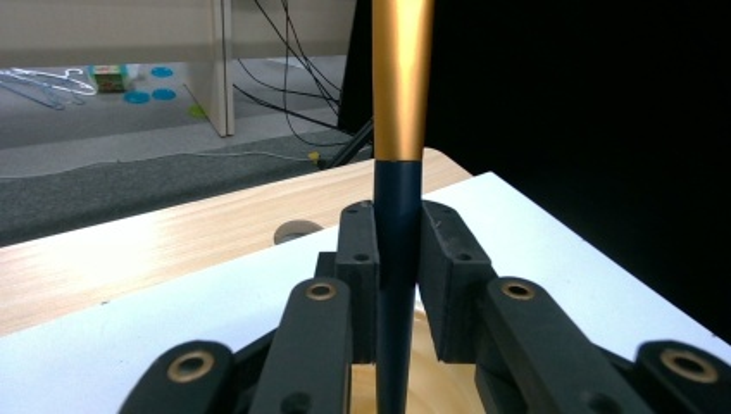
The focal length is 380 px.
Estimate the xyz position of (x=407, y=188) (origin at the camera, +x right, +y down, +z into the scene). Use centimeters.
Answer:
(1.0, -0.4, 8.7)

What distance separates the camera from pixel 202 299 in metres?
0.26

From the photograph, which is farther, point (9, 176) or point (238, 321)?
point (9, 176)

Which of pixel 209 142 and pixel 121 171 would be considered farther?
pixel 209 142

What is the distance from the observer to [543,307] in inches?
2.42

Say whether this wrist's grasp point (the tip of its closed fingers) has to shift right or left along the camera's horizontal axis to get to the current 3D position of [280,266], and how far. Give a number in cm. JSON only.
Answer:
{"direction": "left", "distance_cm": 7.5}

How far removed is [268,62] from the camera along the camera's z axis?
2354 mm

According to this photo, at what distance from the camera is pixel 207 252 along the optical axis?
0.31 m

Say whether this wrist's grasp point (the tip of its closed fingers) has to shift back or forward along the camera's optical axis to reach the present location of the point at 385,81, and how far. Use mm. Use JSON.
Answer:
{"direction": "back", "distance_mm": 32}

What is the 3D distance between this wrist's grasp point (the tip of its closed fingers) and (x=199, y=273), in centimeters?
20.7

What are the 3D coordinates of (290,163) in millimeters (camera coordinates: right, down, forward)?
(-320, -189, 1597)

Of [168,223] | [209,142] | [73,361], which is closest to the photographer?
[73,361]

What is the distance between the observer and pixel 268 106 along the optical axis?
1.93 m

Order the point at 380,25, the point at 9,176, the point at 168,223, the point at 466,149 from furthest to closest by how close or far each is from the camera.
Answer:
1. the point at 9,176
2. the point at 466,149
3. the point at 168,223
4. the point at 380,25

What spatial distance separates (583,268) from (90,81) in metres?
2.23

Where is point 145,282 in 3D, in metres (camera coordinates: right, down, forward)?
(-0.166, 0.056, 0.281)

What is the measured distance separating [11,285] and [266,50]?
1.44 m

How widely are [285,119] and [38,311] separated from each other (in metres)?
1.68

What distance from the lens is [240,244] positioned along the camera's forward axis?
0.33 m

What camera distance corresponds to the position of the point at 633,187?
722mm

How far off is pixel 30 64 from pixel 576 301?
5.526ft

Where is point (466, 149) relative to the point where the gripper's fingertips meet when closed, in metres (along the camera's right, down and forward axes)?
(0.280, -0.174, 0.960)

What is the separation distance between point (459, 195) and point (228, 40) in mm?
1343

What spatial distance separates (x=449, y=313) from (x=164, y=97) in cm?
209.9

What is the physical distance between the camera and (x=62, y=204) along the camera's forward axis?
1.21 metres

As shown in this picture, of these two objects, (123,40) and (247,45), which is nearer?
(123,40)

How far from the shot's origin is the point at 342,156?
1338 mm
